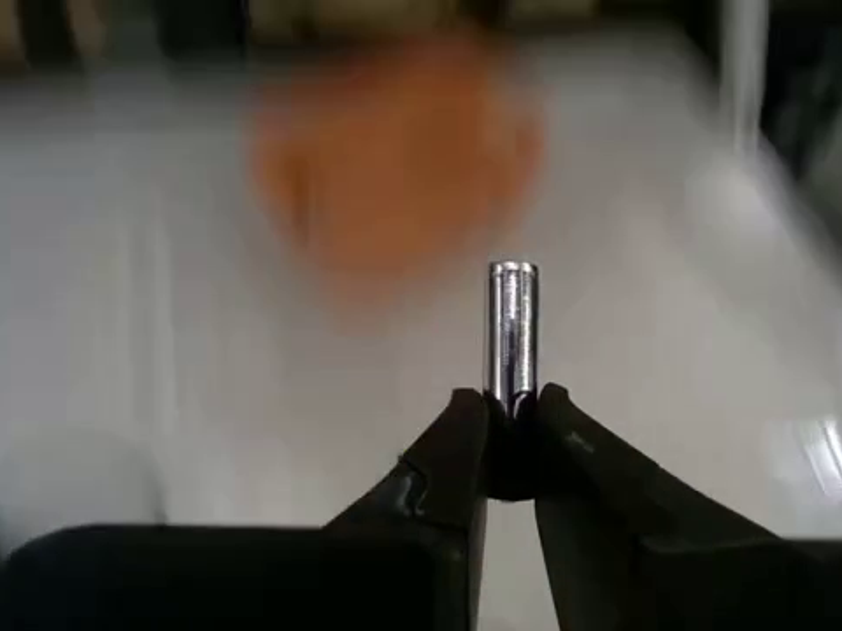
If I'm looking through this camera, how far away is the small silvery cylindrical battery in millimetres?
Answer: Approximately 100 mm
Give me the depth of the blurred orange bin. Report lengths in millimetres.
Answer: Approximately 350 mm
Please tell me how long the small silvery cylindrical battery is. Report lengths in millimetres.
Answer: Approximately 27 mm
